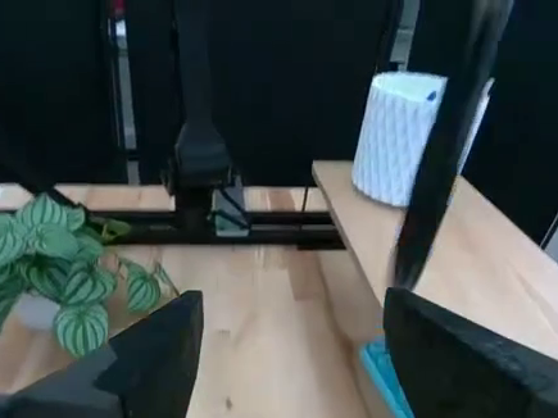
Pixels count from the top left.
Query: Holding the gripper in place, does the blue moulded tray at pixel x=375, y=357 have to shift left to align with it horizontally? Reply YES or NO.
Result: YES
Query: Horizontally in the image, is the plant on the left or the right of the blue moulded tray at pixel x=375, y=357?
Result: left
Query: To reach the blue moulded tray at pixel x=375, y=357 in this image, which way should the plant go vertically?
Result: down
